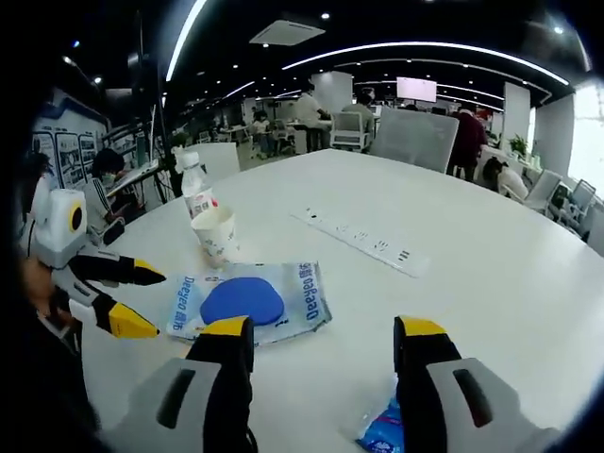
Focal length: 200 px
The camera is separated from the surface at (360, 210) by 44.8 centimeters.
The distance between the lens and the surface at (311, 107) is 341.5 centimeters.
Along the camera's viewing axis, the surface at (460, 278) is 25.7 centimeters out.
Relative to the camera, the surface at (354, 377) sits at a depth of 16.2 centimeters.
